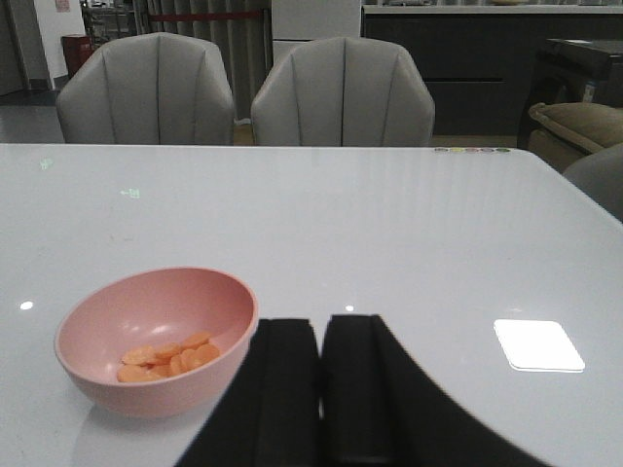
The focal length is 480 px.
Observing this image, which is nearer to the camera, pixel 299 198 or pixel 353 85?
pixel 299 198

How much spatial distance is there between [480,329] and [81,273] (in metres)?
0.40

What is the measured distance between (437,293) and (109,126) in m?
1.17

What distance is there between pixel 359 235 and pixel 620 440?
32.5cm

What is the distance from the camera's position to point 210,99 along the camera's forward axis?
4.219 feet

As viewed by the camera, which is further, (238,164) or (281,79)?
(281,79)

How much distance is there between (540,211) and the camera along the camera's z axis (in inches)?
25.16

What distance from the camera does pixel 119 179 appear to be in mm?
758

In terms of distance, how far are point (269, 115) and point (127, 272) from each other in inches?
32.05

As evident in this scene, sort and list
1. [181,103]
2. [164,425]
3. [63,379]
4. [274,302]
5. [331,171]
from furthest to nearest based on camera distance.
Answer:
[181,103] → [331,171] → [274,302] → [63,379] → [164,425]

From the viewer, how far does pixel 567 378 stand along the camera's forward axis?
1.193 feet

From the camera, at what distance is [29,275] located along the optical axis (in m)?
0.50

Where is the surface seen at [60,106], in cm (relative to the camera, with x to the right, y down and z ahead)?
(-65.3, -30.6, 127.4)

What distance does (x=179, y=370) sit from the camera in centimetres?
35.3

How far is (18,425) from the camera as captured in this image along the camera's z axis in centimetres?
32.4

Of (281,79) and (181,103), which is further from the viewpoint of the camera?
(181,103)

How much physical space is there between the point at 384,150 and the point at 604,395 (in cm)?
60.4

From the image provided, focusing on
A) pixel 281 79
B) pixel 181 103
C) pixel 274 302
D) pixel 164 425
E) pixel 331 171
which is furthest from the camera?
pixel 181 103

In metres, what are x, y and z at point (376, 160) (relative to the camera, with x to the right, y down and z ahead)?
(0.119, -0.110, 0.842)

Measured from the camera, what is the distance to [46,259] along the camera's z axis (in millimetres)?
530

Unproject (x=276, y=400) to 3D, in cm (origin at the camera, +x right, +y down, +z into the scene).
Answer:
(-0.5, 3.1, 8.3)

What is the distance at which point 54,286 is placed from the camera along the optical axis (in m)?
0.48

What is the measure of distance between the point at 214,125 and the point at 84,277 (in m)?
0.86
